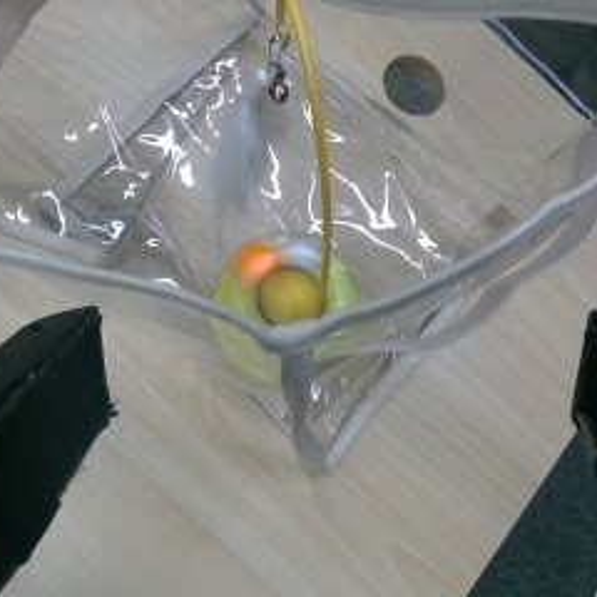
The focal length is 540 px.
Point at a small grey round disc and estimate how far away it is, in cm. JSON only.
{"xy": [414, 83], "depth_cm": 40.5}
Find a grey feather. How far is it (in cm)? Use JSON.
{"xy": [232, 170], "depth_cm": 36.6}
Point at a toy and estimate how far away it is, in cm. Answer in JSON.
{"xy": [287, 299], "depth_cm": 30.3}
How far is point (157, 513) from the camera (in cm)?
32.3
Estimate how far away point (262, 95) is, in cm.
37.9
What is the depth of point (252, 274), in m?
0.312
